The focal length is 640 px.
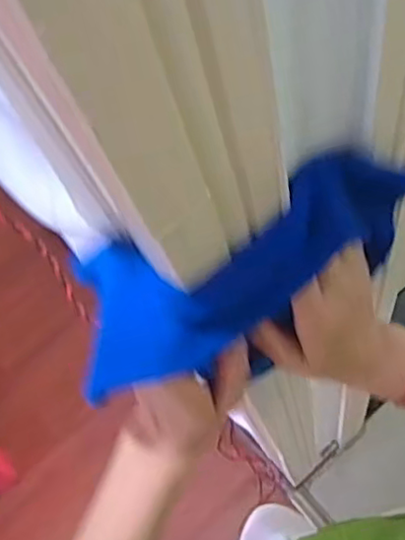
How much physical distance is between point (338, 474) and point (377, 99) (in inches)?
54.86

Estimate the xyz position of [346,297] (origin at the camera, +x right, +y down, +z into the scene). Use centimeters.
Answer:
(9.3, 1.8, 40.2)

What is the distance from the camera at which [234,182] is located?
0.286 m

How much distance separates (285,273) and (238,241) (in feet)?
0.143

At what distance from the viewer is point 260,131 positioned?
267 millimetres

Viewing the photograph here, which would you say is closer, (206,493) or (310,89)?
(310,89)

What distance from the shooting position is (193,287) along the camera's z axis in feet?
1.072

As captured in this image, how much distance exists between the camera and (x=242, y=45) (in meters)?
0.221

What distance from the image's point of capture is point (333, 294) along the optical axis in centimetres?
39.3

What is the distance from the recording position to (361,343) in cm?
42.1

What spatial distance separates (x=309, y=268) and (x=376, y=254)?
0.073 metres

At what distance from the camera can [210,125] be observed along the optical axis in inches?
9.66

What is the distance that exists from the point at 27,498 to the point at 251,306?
1.375 m

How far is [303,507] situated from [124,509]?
3.538 ft

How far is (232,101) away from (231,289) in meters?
0.128

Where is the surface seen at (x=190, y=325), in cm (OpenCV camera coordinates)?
(-0.6, 3.0, 34.0)

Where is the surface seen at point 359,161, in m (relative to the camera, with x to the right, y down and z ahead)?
(0.088, -0.060, 0.350)

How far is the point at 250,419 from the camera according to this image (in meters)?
1.366

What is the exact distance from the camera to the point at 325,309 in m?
0.393
